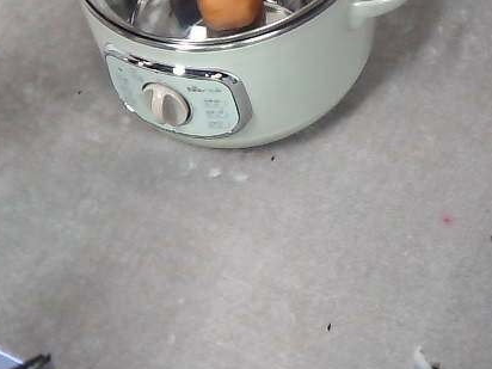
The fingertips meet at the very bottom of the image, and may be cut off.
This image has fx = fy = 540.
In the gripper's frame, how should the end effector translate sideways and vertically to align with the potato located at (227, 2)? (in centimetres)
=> left by 1.1 cm, up by 11.2 cm
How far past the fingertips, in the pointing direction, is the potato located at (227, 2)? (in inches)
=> 14.7 in
